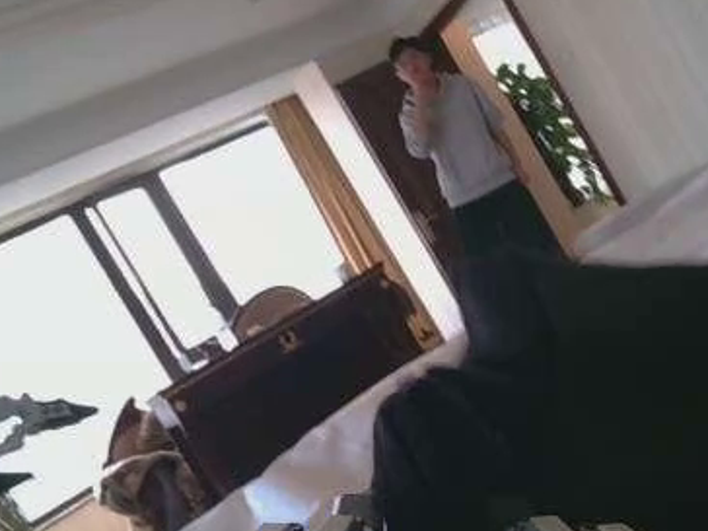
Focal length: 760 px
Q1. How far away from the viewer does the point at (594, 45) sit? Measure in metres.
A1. approximately 4.287 metres

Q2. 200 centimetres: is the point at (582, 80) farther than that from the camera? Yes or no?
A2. yes

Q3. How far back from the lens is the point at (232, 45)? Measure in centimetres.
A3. approximately 483.5 centimetres

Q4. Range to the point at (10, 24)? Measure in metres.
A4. approximately 3.524 metres

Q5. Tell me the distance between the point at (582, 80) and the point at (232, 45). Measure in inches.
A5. approximately 83.1 inches

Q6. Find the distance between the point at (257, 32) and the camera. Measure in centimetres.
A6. approximately 484.6 centimetres

